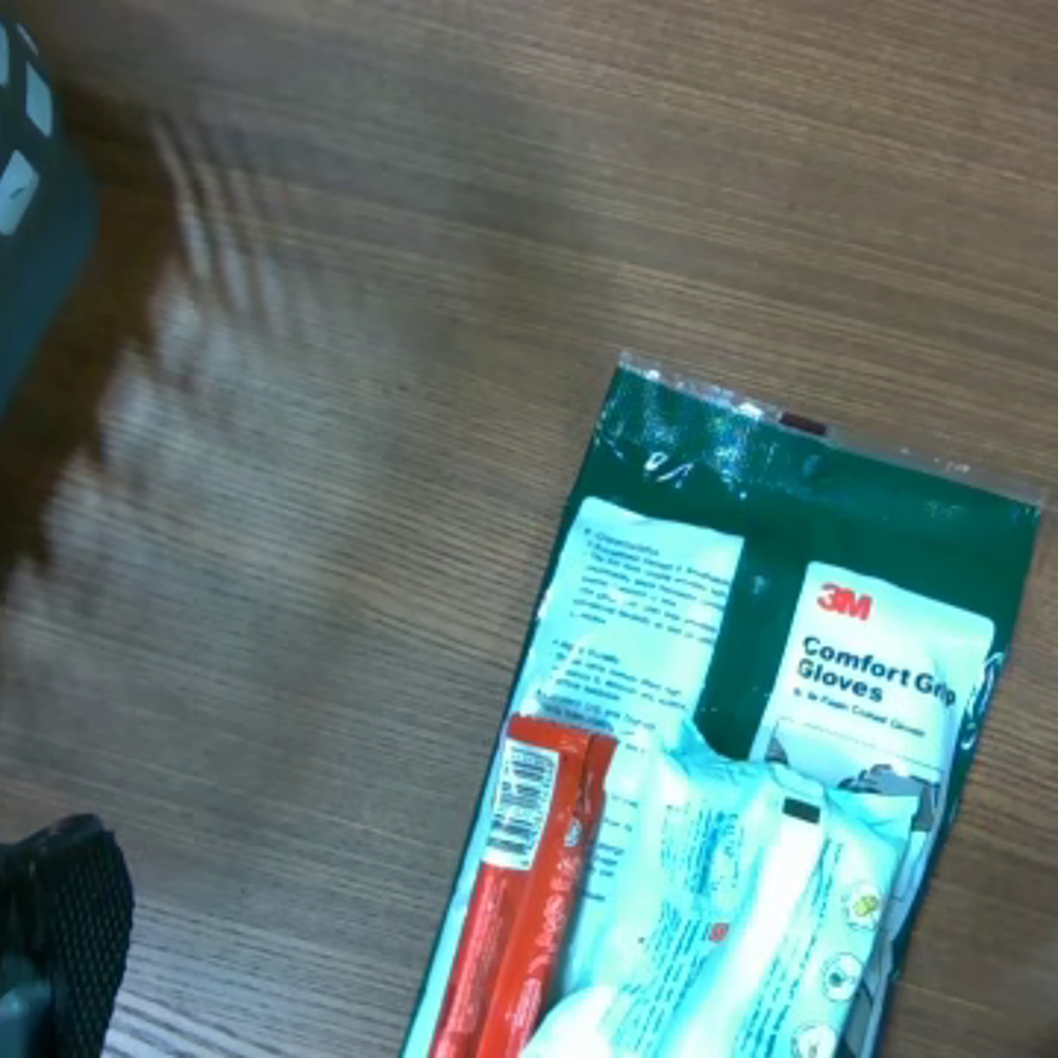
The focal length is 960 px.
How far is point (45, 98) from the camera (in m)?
0.265
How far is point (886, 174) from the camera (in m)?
0.326
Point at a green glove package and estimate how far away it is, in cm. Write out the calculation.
Pixel: (771, 630)
Opposite edges: (514, 688), (948, 828)
Apparent span = sqrt((948 - 514)^2 + (828 - 688)^2) = 456 px
Real span ≈ 13.6 cm
Distance = focal length * real span / apparent span = 960 * 13.6 / 456 = 28.6 cm
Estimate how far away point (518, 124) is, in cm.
32.5
